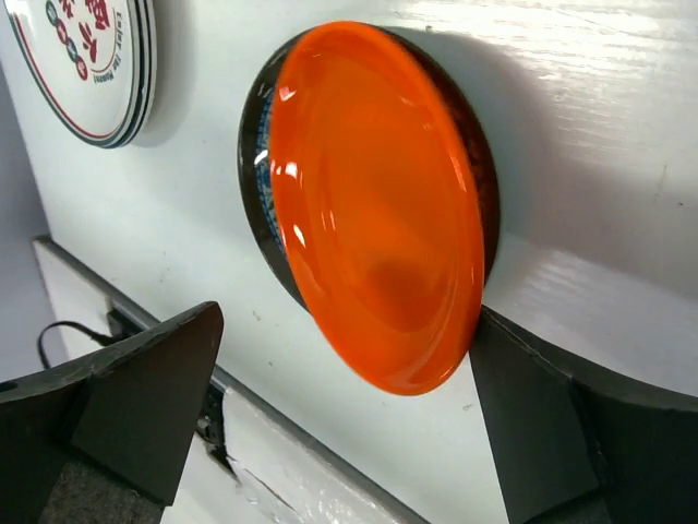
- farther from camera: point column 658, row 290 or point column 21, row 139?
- Point column 21, row 139 is further away.
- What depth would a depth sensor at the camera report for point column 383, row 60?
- 14.9 cm.
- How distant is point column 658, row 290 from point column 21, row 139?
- Around 65.1 cm, point to point.
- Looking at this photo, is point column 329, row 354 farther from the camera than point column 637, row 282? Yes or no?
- yes
